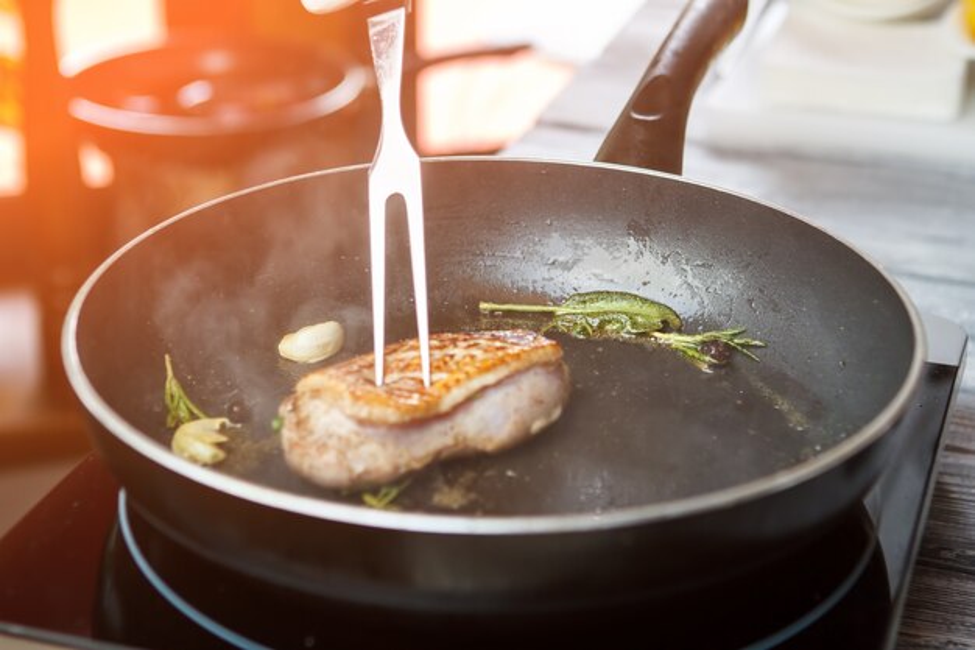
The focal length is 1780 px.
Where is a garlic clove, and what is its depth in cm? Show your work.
Pixel: (312, 342)
Opposite edges: (278, 353), (344, 334)
Span in pixels = sqrt((344 - 278)^2 + (353 - 334)^2) = 69 px
Real span ≈ 2.7 cm
Depth = focal length * real span / span in pixels = 1780 * 2.7 / 69 = 69.7 cm
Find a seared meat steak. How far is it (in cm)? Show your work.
Pixel: (421, 415)
Opposite edges: (284, 443), (567, 371)
Span in pixels = sqrt((567 - 284)^2 + (443 - 371)^2) = 292 px
Real span ≈ 10.1 cm
Depth = focal length * real span / span in pixels = 1780 * 10.1 / 292 = 61.6 cm
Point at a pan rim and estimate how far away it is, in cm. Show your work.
Pixel: (491, 524)
Opposite edges: (80, 399), (902, 412)
Span in pixels = sqrt((902 - 80)^2 + (412 - 399)^2) = 822 px
Real span ≈ 23.3 cm
Depth = focal length * real span / span in pixels = 1780 * 23.3 / 822 = 50.5 cm
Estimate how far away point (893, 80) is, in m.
0.930
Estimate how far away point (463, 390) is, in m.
0.617
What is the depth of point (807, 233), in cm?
68.1
